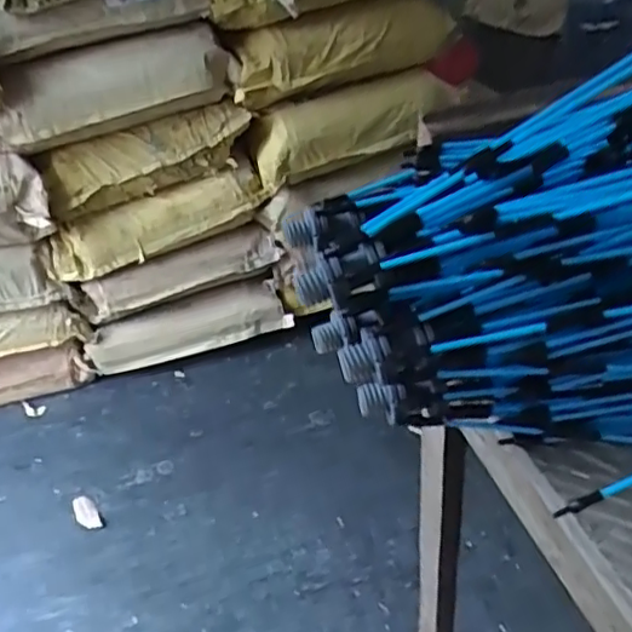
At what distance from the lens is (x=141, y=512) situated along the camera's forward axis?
1.206 m

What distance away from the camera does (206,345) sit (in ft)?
4.754

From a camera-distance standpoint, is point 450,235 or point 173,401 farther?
point 173,401

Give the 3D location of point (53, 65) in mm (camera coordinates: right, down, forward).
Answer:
(-460, -439, 1228)

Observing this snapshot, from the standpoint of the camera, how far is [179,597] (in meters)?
1.075

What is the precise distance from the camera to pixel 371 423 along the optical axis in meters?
1.259

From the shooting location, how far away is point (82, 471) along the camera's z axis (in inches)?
50.61

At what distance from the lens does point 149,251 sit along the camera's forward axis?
134.6 centimetres

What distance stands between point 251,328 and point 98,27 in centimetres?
63.2

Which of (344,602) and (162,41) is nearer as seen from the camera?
(344,602)

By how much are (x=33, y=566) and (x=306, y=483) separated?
47.1 centimetres

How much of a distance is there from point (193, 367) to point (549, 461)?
1187 mm

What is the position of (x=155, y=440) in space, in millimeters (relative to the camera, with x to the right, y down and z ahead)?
(-301, 233, 1321)

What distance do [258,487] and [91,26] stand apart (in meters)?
0.832

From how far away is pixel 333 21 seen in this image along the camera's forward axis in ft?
4.268

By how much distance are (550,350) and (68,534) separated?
3.637 ft

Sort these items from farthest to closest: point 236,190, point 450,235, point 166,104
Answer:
1. point 236,190
2. point 166,104
3. point 450,235

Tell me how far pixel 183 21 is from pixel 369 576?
981 millimetres

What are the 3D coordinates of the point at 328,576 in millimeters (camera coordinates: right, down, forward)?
(20, 402, 1090)

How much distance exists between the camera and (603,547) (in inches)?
10.73

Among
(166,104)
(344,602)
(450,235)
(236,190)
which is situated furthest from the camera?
(236,190)

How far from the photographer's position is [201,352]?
1.451 m

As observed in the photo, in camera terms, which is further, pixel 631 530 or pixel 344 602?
pixel 344 602
